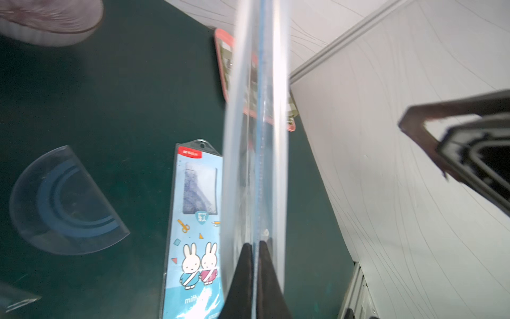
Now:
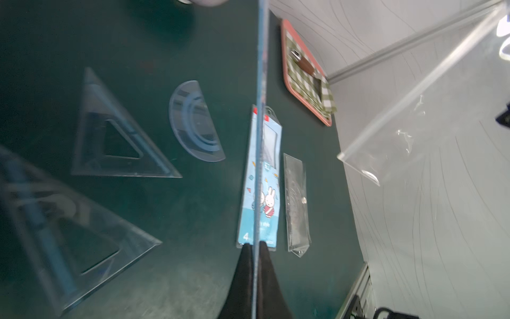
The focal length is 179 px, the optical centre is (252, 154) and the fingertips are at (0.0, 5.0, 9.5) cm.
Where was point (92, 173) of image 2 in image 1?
out of view
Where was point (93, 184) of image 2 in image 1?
out of view
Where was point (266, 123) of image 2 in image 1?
[197, 161]
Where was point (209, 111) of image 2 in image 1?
[95, 179]
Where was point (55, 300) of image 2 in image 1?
out of view
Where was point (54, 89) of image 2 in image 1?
out of view
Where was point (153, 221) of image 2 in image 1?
out of view
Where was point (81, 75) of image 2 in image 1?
out of view
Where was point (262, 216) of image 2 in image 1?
[198, 287]
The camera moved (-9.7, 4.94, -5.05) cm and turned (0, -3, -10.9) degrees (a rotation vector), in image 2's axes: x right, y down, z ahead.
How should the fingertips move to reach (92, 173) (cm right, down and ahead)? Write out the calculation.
Same point in image 1: out of view, so can't triangulate
Estimated depth ≈ 14.4 cm
Right of the camera = (x - centre x) * depth / focal length = (92 - 252) * 14.4 / 179 = -12.9 cm
Down from the camera = (y - centre y) * depth / focal length = (173 - 154) * 14.4 / 179 = 1.5 cm
From the fingertips = (right, down, depth) - fingertips = (-12.9, 1.5, 14.4) - (0.0, 5.0, 9.5) = (-12.9, -3.5, 4.9) cm
Would the fingertips close on that exact spot? no
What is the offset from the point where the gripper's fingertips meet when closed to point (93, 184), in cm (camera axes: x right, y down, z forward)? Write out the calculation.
Same point in image 1: out of view, so can't triangulate
Estimated depth ≈ 14.3 cm
Right of the camera = (x - centre x) * depth / focal length = (93 - 252) * 14.3 / 179 = -12.7 cm
Down from the camera = (y - centre y) * depth / focal length = (184 - 154) * 14.3 / 179 = 2.4 cm
From the fingertips = (right, down, depth) - fingertips = (-12.7, 2.4, 14.3) - (0.0, 5.0, 9.5) = (-12.7, -2.6, 4.8) cm
Would the fingertips close on that exact spot? no
